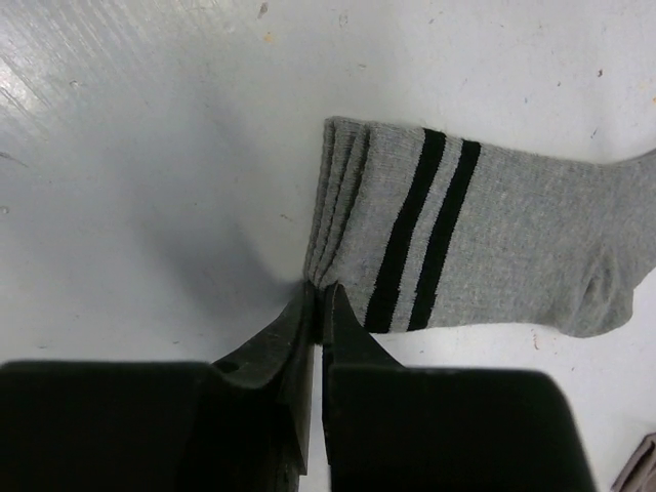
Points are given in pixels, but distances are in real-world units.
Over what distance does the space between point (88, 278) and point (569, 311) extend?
215 millimetres

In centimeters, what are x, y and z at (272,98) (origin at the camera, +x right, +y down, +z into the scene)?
(-1.9, -4.3, 11.9)

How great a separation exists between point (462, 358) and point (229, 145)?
151 mm

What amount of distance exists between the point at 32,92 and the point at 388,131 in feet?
0.322

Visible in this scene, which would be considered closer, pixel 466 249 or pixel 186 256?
pixel 186 256

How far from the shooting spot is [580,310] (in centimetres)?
21.4

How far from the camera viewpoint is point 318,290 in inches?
5.67

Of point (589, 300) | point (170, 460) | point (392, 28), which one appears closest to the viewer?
point (170, 460)

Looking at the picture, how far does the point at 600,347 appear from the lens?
0.249m

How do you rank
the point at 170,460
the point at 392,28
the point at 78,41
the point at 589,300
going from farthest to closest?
the point at 589,300 > the point at 392,28 > the point at 78,41 > the point at 170,460

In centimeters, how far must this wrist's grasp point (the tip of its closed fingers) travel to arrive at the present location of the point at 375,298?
2.4

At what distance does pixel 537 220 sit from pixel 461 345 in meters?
0.069

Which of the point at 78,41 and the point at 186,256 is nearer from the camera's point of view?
the point at 78,41

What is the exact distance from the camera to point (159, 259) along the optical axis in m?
0.125

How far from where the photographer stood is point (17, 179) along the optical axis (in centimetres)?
10.3

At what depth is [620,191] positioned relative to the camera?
0.193 meters

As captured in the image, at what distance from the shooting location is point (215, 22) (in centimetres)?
10.6

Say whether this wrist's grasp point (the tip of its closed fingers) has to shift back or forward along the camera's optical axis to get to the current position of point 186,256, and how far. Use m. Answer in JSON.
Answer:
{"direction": "back", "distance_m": 0.022}

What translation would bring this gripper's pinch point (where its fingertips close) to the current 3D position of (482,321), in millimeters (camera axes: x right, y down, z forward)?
(74, 18, 40)

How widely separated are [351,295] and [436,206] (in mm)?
47

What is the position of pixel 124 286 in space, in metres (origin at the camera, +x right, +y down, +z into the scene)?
(-0.066, 0.013, 0.124)

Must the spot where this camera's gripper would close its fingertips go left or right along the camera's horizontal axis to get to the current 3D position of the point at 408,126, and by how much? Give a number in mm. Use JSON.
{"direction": "right", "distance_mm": 30}

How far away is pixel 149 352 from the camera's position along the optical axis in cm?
13.5

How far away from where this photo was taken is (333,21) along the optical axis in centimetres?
11.7

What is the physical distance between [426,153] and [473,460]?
4.90 inches

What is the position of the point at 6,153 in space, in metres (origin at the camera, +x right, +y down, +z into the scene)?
(-0.083, -0.023, 0.100)

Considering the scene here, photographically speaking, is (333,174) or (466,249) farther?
(466,249)
